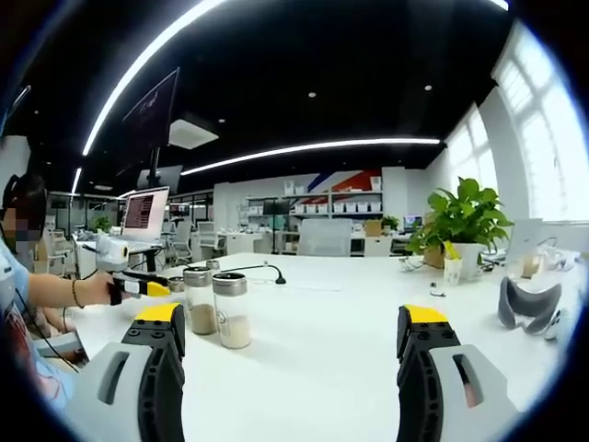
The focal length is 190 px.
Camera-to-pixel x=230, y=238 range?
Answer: Approximately 3.66 m
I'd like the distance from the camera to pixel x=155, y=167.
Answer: Approximately 0.78 m
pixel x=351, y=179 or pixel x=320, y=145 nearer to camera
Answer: Pixel x=320, y=145
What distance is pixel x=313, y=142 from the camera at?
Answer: Approximately 3.97 m
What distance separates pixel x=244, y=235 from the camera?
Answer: Approximately 3.76 m
